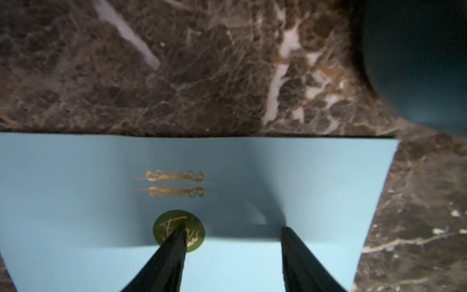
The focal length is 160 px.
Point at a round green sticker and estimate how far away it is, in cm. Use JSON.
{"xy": [166, 227], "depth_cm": 9.2}
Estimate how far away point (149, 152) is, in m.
0.08
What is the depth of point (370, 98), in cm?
7.4
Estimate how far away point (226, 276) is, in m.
0.10
